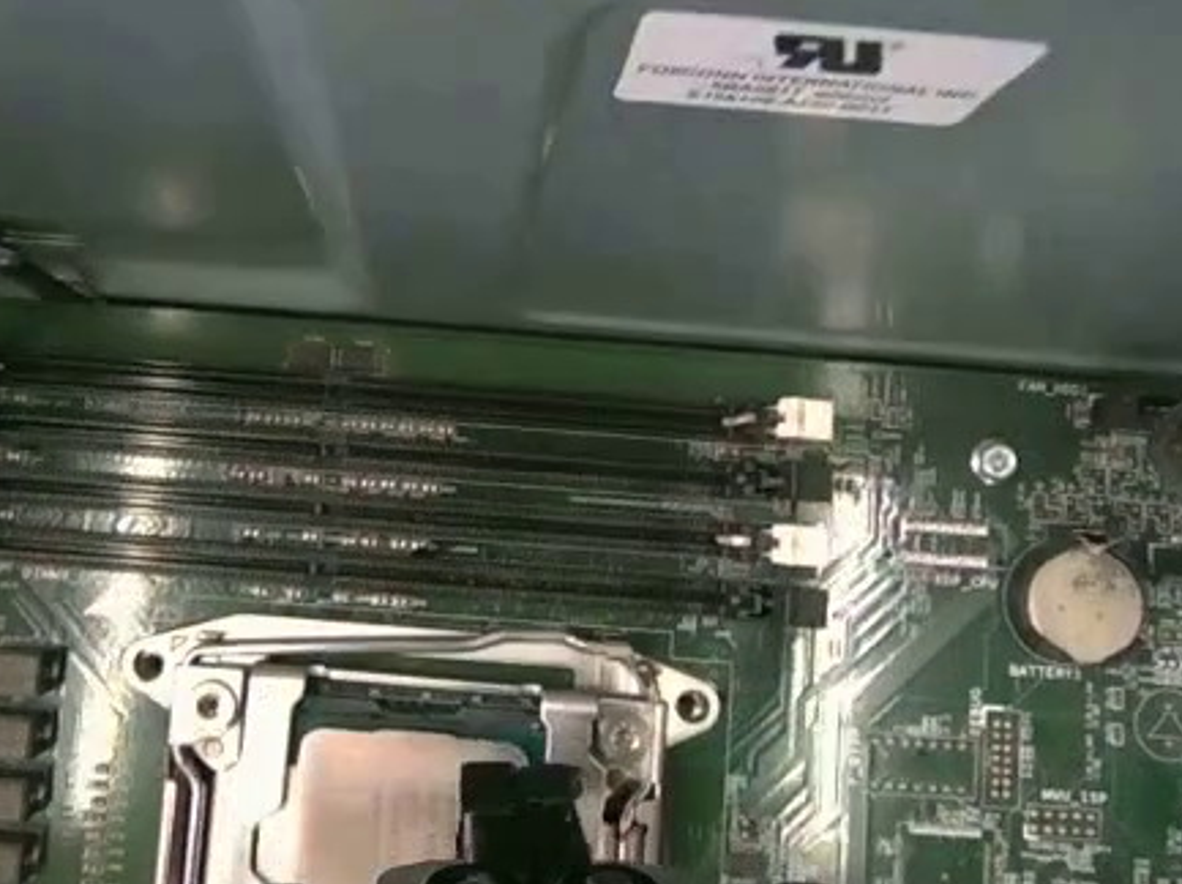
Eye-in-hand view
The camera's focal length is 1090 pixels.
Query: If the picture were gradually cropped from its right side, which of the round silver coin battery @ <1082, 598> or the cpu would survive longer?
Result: the cpu
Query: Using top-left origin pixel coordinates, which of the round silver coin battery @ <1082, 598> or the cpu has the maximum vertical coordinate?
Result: the cpu
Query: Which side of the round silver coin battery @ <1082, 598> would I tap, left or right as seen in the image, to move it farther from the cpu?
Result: left
